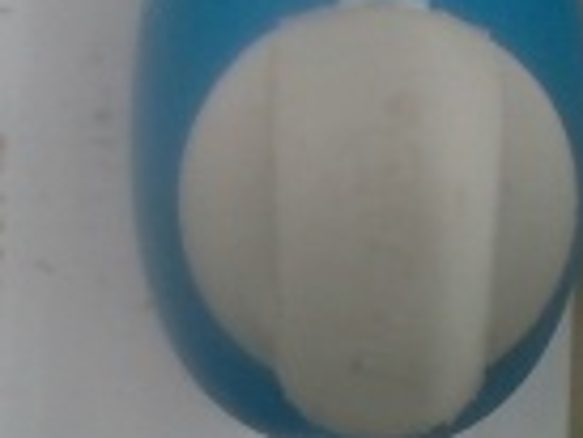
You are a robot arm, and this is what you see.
Which sits closer to the camera, the point at (x=406, y=193) or the point at (x=121, y=65), in this frame? Reply in plain English. Closer: the point at (x=406, y=193)
Quick one: depth of the point at (x=248, y=312)? Reply in plain English. It's roughly 3.2 inches from the lens.
For this image, determine the depth of the point at (x=385, y=244). Reply in plain English. About 3.0 inches from the camera.
What's the camera depth reading for the point at (x=474, y=99)? Reply in plain English. About 3.1 inches.
i need the depth for the point at (x=108, y=418)
Reply in plain English. About 14.7 inches.
Distance of the point at (x=248, y=312) relative to the point at (x=121, y=65)? Reply in plain English. The distance is about 11.6 inches.
